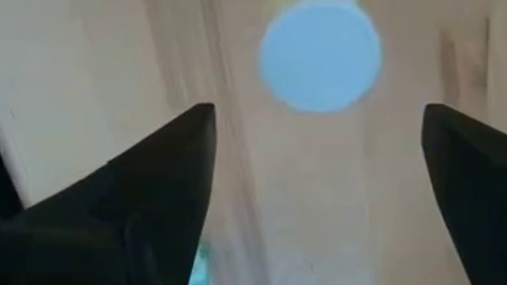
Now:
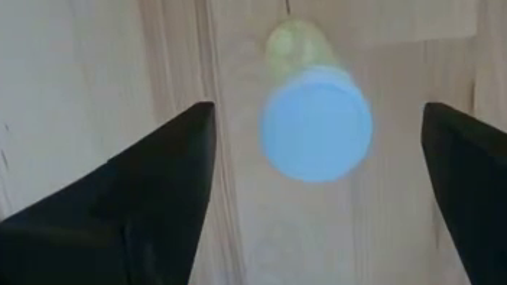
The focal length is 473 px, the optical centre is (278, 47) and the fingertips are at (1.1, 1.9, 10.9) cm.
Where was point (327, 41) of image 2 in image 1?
out of view
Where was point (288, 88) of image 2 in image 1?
[291, 14]
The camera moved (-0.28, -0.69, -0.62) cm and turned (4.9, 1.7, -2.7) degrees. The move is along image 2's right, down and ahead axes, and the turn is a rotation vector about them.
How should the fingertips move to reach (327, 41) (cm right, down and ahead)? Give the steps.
In image 1: out of view, so can't triangulate
Depth ≈ 16.8 cm
Right of the camera = (x - centre x) · depth / focal length = (327 - 278) · 16.8 / 473 = 1.7 cm
Down from the camera = (y - centre y) · depth / focal length = (41 - 47) · 16.8 / 473 = -0.2 cm
From the fingertips = (right, down, depth) - fingertips = (1.7, -0.2, 16.8) - (1.1, 1.9, 10.9) = (0.6, -2.1, 5.9) cm
Between the fingers? no
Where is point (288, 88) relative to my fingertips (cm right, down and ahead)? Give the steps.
In image 1: (291, 14)
Lens distortion: small
With the camera's turn undone = (291, 14) rotated by (-4.9, -1.7, 2.7) degrees = (278, 55)
Disparity in y = 55 - 88 = -33 px
Pixels from centre = 55 - 47 = 8 px
Depth = (focal length · move down - pixels from centre · move ahead) / disparity = (473 · (-0.69) - 8 · (-0.62)) / (-33) = (-326.37 - (-4.96)) / (-33) = -321.41 / (-33) = 9.7 cm
Right of the camera = (x - centre x) · depth / focal length = (288 - 278) · 9.7 / 473 = 0.2 cm
Down from the camera = (y - centre y) · depth / focal length = (88 - 47) · 9.7 / 473 = 0.8 cm
From the fingertips = (right, down, depth) - fingertips = (0.2, 0.8, 9.7) - (1.1, 1.9, 10.9) = (-0.9, -1.1, -1.2) cm
Between the fingers? maybe
